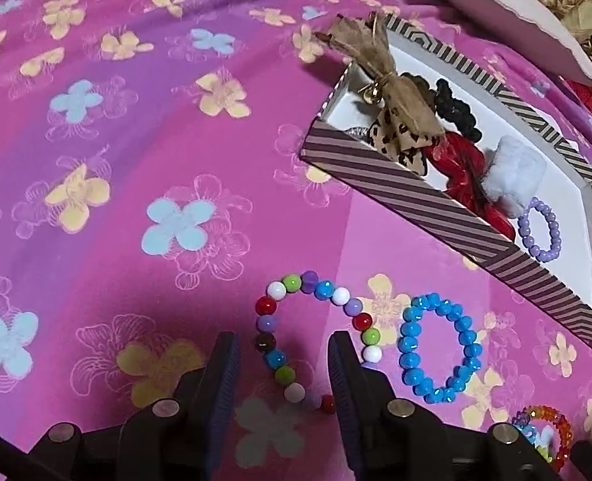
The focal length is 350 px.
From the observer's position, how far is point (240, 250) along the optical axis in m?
0.184

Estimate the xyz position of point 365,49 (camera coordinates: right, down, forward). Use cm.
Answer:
(5.1, -14.0, 22.8)

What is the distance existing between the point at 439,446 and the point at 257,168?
0.596 feet

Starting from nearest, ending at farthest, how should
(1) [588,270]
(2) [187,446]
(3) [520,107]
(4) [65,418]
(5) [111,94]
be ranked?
1. (2) [187,446]
2. (4) [65,418]
3. (5) [111,94]
4. (1) [588,270]
5. (3) [520,107]

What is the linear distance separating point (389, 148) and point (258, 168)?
3.60 inches

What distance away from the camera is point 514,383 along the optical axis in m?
0.195

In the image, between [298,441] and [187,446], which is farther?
[298,441]

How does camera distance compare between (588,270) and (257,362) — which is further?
(588,270)

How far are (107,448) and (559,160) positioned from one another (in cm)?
48.2

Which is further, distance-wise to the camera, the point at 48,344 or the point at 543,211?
the point at 543,211

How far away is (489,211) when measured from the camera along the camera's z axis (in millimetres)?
235

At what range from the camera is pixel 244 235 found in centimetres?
18.8

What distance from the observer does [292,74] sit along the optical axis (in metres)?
0.263

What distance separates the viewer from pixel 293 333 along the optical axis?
0.561ft

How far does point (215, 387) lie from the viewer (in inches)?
3.29

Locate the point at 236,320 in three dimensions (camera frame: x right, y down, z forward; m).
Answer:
(-0.029, 0.039, 0.166)

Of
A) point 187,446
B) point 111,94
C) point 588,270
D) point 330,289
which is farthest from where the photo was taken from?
point 588,270

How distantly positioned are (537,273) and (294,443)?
0.192m

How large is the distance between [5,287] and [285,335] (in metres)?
0.150

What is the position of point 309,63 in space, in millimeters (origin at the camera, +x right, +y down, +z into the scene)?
(12, -153, 278)

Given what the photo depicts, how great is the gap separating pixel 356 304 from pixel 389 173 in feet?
0.259

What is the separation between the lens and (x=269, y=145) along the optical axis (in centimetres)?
22.1

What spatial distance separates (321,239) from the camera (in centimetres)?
20.1
